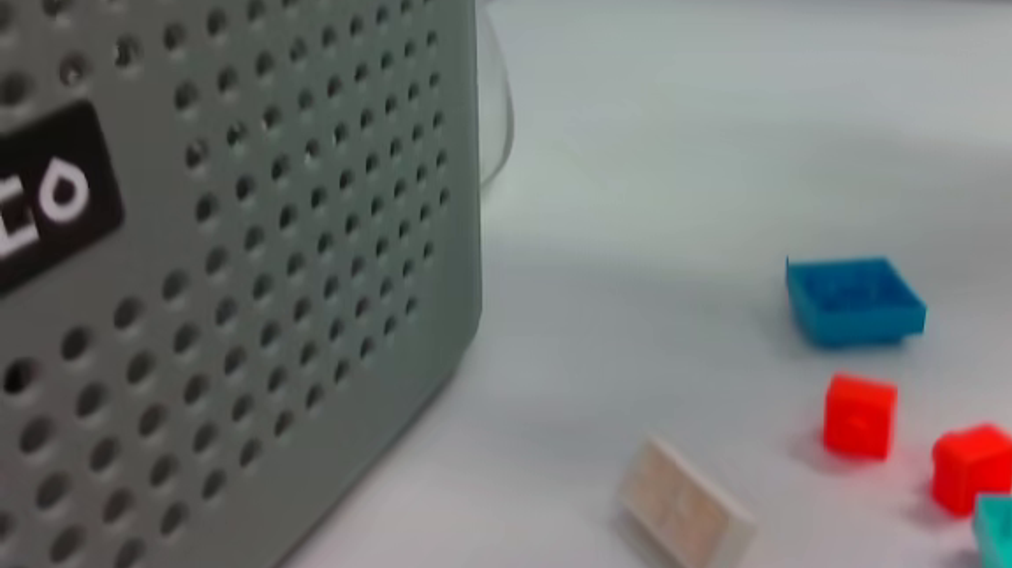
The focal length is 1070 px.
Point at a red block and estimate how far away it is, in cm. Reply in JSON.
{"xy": [975, 459], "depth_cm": 24.0}
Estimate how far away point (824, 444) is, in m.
0.270
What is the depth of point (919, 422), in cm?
27.8
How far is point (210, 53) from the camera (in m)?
0.187
